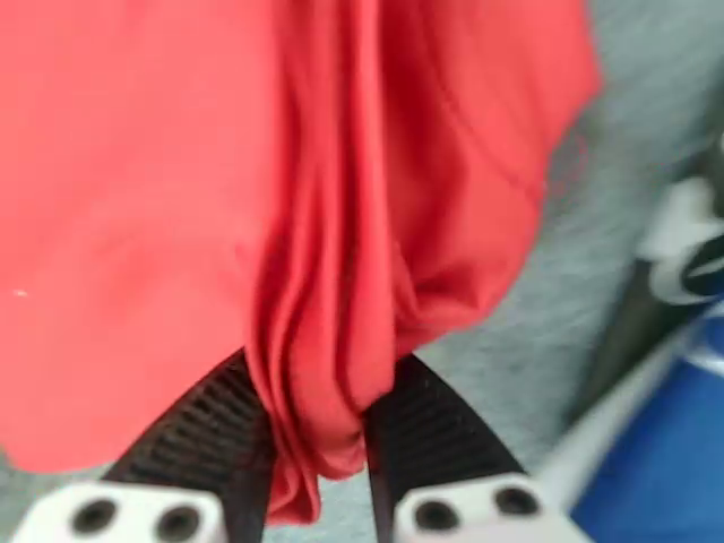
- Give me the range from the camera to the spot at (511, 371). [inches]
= 6.8
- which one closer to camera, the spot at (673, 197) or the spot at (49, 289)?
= spot at (673, 197)
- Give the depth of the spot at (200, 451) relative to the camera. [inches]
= 3.5
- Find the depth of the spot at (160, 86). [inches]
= 5.3
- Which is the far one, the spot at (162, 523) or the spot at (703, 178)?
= spot at (703, 178)
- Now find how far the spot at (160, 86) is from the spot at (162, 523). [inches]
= 4.2
